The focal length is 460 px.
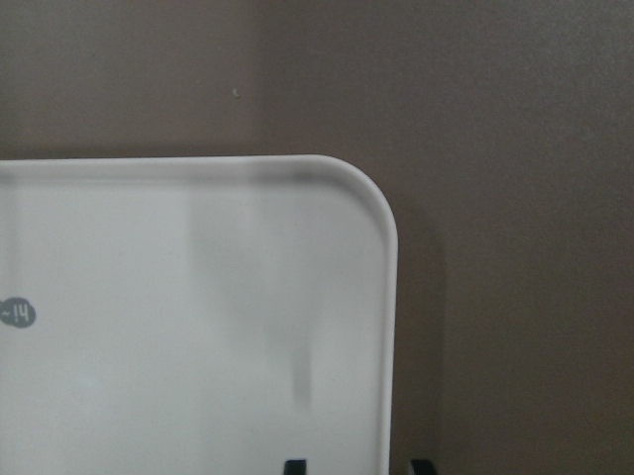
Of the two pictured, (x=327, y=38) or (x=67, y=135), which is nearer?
(x=327, y=38)

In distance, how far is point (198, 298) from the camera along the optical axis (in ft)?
0.668

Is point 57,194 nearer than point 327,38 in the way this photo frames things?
No

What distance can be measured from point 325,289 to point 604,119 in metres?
0.117

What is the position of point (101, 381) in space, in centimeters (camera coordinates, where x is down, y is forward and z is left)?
(6.9, 21.8, 10.3)

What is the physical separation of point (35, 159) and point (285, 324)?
16.1 cm

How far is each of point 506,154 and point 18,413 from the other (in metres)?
0.258

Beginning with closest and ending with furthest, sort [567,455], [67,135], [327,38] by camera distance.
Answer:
[567,455], [327,38], [67,135]

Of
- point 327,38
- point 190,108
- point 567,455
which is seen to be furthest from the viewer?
point 190,108

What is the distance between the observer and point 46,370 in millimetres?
226

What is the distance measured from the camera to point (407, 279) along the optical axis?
0.583 feet

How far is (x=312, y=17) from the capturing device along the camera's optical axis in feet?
0.624

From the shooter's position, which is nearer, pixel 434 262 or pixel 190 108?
pixel 434 262

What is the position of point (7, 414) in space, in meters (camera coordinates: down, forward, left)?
(0.091, 0.231, 0.158)

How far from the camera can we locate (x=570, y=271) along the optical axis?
160mm

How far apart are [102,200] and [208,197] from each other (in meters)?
0.057

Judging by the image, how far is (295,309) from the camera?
0.190 meters

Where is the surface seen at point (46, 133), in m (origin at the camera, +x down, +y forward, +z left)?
(-0.053, 0.236, 0.140)

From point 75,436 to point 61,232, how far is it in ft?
0.328

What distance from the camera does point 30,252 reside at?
0.229m

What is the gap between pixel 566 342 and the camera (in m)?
0.161

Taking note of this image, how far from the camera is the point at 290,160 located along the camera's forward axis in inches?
7.31

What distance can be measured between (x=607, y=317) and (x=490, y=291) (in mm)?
38
